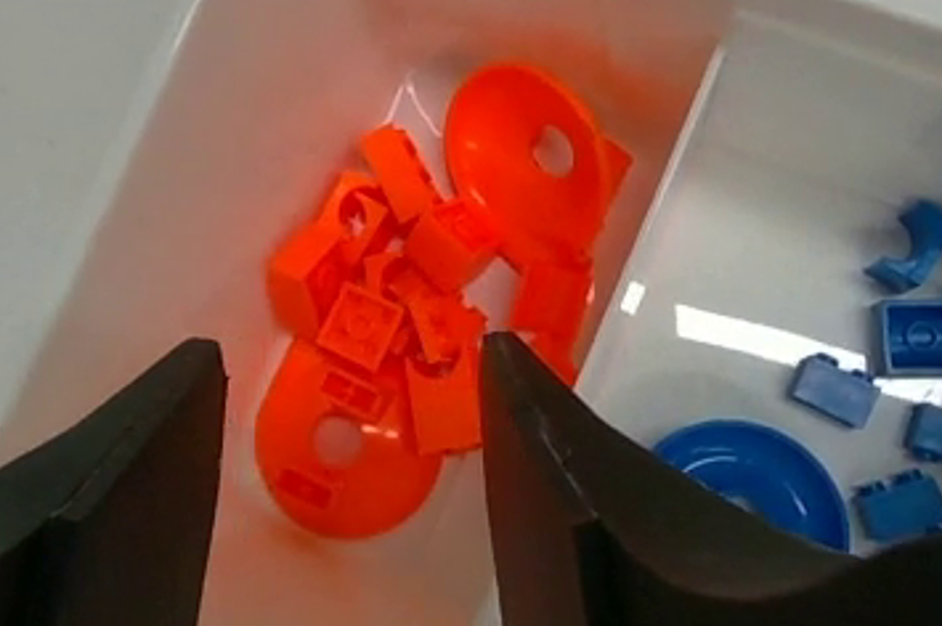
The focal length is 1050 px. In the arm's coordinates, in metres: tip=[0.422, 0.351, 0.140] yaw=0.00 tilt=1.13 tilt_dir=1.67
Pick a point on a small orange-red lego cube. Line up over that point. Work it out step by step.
Small orange-red lego cube: at (362, 322)
Going straight down, the gripper lands at: (456, 405)
Gap right in the picture: about -0.021 m
Gap up in the picture: about 0.019 m
Picture right, in the arm's axes = (cos(yaw), sin(yaw)) = (cos(0.00), sin(0.00)) = (1.000, 0.000)
Picture up, in the arm's axes = (-sin(yaw), cos(yaw)) = (0.000, 1.000)
Move = gap right * picture right + gap up * picture up = -0.021 * (1.000, 0.000) + 0.019 * (0.000, 1.000) = (-0.021, 0.019) m
Goal = tip + move = (0.422, 0.351) + (-0.021, 0.019) = (0.401, 0.370) m
Length of the move = sqrt((-0.021)^2 + 0.019^2) = 0.028 m
Already lined up (within 0.02 m)? 0.028 >= 0.02, so no
